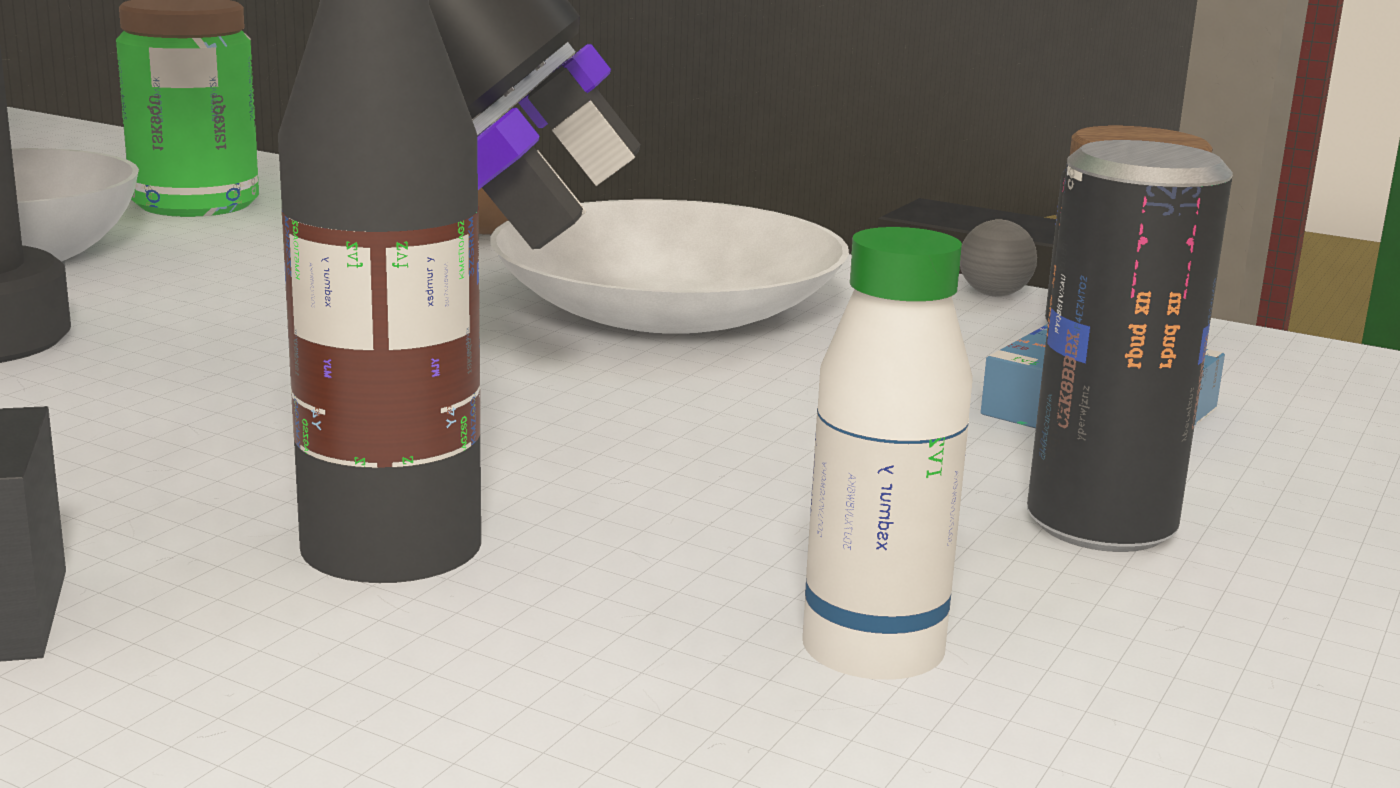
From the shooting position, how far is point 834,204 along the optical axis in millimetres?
4368

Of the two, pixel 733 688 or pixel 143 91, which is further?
pixel 143 91

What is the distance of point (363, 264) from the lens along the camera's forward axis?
1.576 ft

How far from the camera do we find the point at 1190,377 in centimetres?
53.9

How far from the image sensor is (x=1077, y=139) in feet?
2.48

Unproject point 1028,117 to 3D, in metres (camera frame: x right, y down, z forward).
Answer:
(0.971, -0.817, 4.794)

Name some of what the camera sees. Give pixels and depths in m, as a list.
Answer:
- bottle (889, 461): 0.448 m
- bowl (675, 262): 0.857 m

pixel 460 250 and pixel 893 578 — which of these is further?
pixel 460 250

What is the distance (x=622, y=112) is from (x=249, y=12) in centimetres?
96.1

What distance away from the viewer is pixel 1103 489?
548mm

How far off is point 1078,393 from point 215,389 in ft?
1.16

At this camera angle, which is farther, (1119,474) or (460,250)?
(1119,474)

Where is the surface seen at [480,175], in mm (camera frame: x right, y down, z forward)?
(-80, -79, 589)

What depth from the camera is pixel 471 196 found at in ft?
1.63

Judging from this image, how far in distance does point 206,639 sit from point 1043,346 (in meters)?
0.37

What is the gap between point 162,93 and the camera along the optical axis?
910 millimetres

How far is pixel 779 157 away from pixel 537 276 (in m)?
3.51

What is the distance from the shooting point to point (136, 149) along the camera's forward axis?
92.9 centimetres
